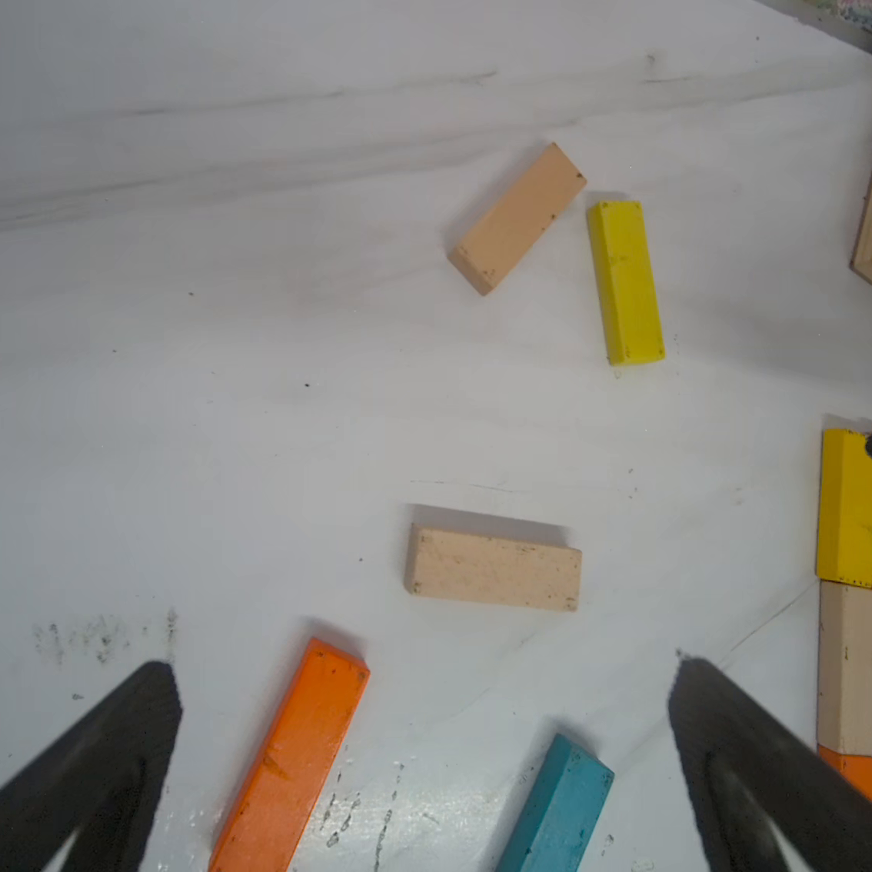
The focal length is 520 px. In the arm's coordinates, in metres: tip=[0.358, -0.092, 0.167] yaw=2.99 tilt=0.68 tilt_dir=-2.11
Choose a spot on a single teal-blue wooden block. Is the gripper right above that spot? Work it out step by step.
Single teal-blue wooden block: at (560, 807)
Spot straight below the gripper: (331, 566)
Offset right in the image ≈ 0.108 m
Offset up in the image ≈ -0.107 m
Image right, in the arm's axes = (cos(yaw), sin(yaw)) = (cos(2.99), sin(2.99)) = (-0.989, 0.151)
Image up, in the arm's axes = (-sin(yaw), cos(yaw)) = (-0.151, -0.989)
Move = offset right · image right + offset up · image up = 0.108 · (-0.989, 0.151) + (-0.107) · (-0.151, -0.989) = (-0.091, 0.122) m
New position = tip + move = (0.358, -0.092) + (-0.091, 0.122) = (0.267, 0.030) m
Length of the move = √((-0.091)² + 0.122²) = 0.152 m
Lined up (within 0.02 m)? 0.152 ≥ 0.02, so no
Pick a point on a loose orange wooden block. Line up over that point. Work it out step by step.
Loose orange wooden block: at (291, 756)
Spot straight below the gripper: (331, 566)
Offset right in the image ≈ -0.017 m
Offset up in the image ≈ -0.069 m
Image right, in the arm's axes = (cos(yaw), sin(yaw)) = (cos(2.99), sin(2.99)) = (-0.989, 0.151)
Image up, in the arm's axes = (-sin(yaw), cos(yaw)) = (-0.151, -0.989)
Move = offset right · image right + offset up · image up = -0.017 · (-0.989, 0.151) + (-0.069) · (-0.151, -0.989) = (0.027, 0.066) m
New position = tip + move = (0.358, -0.092) + (0.027, 0.066) = (0.385, -0.026) m
Length of the move = √(0.027² + 0.066²) = 0.071 m
Lined up before the move (within 0.02 m)? 0.071 ≥ 0.02, so no
